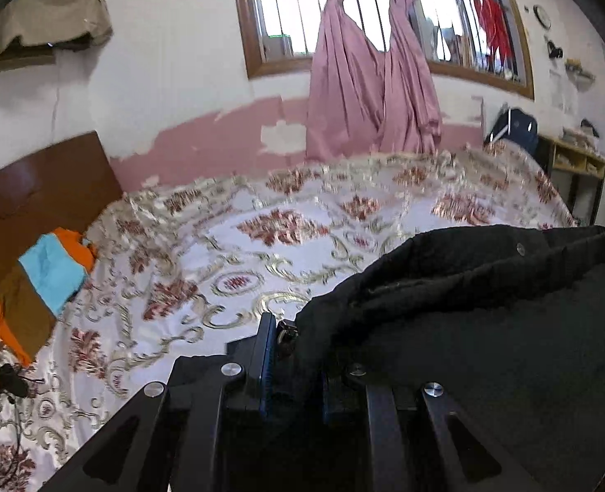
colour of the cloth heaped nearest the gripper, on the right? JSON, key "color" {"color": "black"}
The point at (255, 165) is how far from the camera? Close to 117.5 cm.
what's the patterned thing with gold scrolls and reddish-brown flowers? a bed cover
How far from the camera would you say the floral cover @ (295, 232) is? Close to 52.1 cm.
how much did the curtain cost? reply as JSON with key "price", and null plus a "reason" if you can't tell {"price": null, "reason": "can't tell the curtain's price from a photo"}
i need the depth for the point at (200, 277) Estimated at 41.7 cm.
